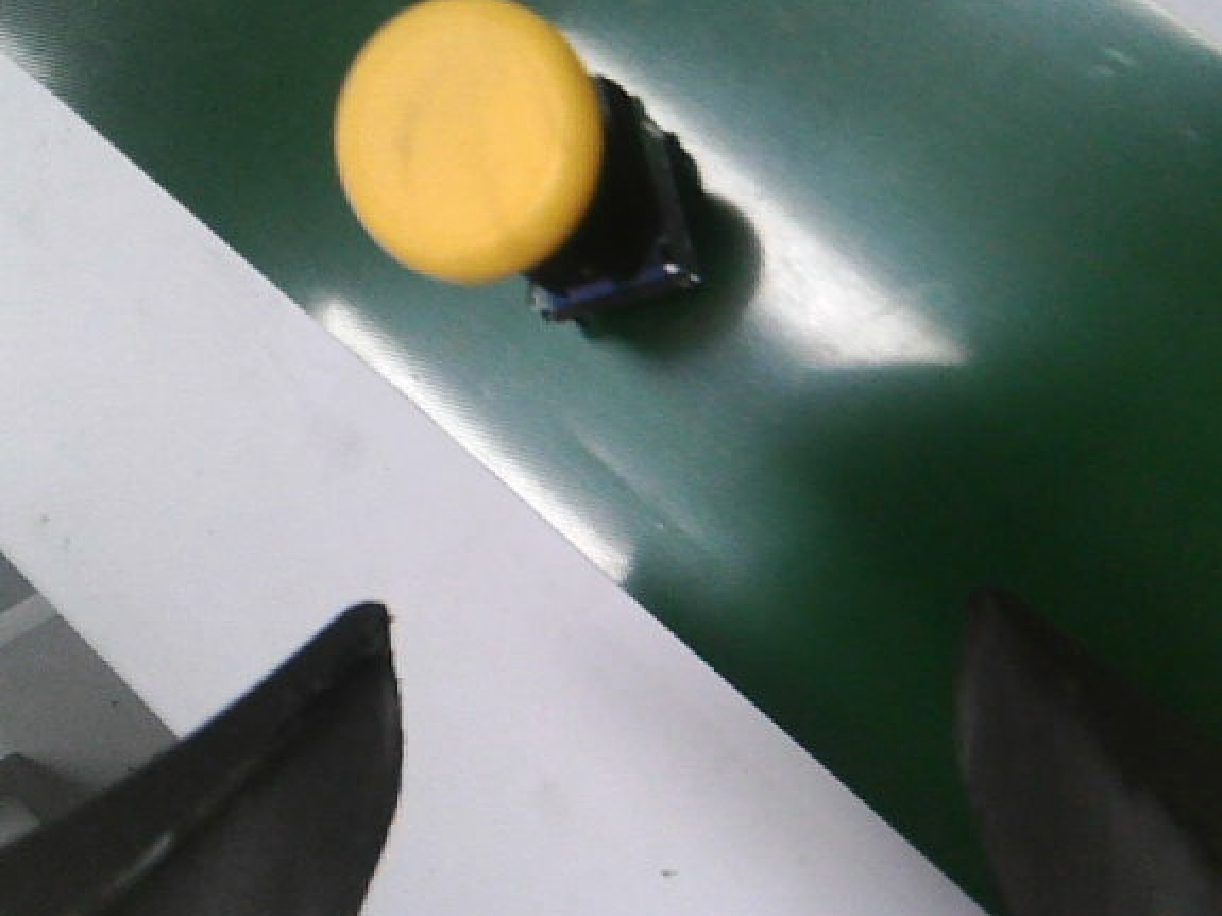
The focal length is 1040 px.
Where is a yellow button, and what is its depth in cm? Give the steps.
Location: (470, 128)
Opposite edges: (340, 170), (598, 105)
Size in the image = √((598 - 340)² + (170 - 105)²) = 266 px
True size ≈ 3.6 cm
Distance = focal length · true size / size in the image = 1040 · 3.6 / 266 = 14.1 cm
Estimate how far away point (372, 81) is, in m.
0.139
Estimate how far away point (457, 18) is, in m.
0.137
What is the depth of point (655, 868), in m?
0.281
